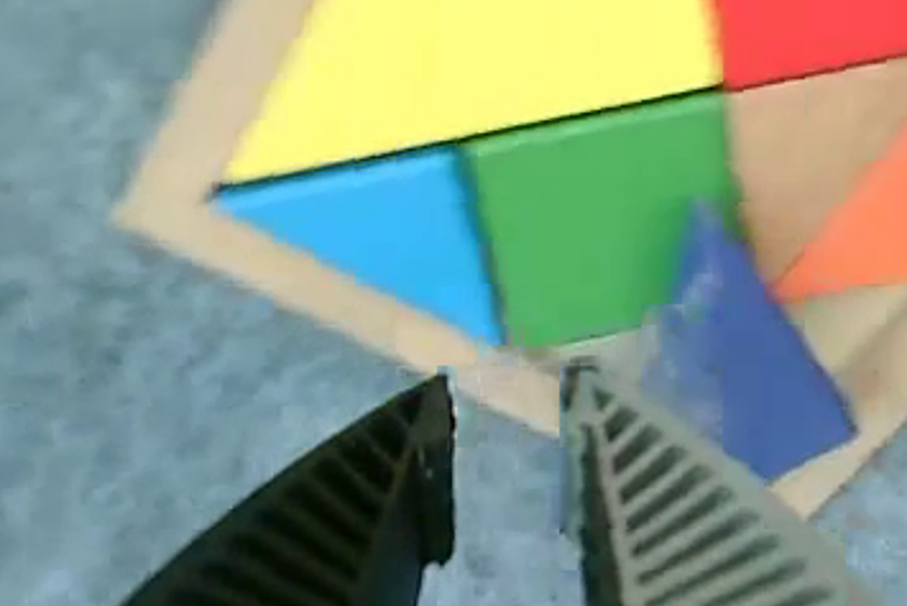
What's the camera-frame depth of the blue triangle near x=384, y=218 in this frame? ~16.2 centimetres
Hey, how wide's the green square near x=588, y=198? ~3.5 centimetres
